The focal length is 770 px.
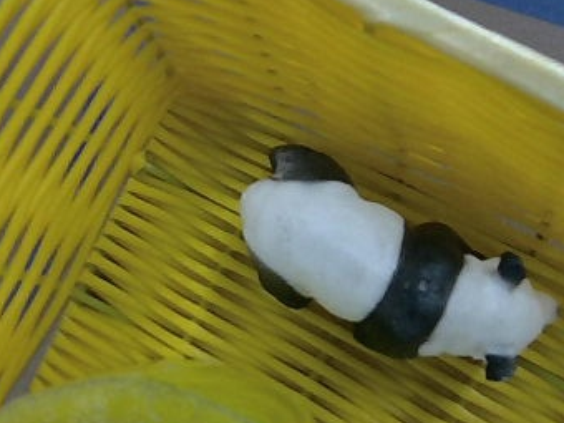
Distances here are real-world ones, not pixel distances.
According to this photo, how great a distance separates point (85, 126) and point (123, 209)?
0.102 feet

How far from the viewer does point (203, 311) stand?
0.23 m

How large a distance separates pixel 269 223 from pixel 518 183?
65 millimetres

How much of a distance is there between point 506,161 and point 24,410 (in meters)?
0.13

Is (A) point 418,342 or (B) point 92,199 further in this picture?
(B) point 92,199

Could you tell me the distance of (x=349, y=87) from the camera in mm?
201

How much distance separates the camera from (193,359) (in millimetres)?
226

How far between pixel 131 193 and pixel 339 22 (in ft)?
0.31

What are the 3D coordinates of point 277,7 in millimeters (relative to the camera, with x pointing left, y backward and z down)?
(1, -186, -50)

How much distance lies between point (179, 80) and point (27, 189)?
0.06m

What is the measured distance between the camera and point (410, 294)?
6.99 inches

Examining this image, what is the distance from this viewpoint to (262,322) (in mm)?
229

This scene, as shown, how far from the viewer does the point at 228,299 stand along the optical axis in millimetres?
231

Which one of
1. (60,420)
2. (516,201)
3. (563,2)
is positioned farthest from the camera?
(563,2)

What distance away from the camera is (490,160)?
0.19m

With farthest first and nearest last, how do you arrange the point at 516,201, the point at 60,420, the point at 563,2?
the point at 563,2 → the point at 516,201 → the point at 60,420

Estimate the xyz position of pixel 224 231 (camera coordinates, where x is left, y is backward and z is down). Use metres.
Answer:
(0.017, -0.234, 0.006)

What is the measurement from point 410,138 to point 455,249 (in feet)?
0.12

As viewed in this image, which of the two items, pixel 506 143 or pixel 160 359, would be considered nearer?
pixel 506 143

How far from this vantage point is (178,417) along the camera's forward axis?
173mm

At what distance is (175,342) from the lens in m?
0.23

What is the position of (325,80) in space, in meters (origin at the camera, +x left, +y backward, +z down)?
(-0.012, -0.204, -0.035)

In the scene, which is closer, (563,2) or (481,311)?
(481,311)
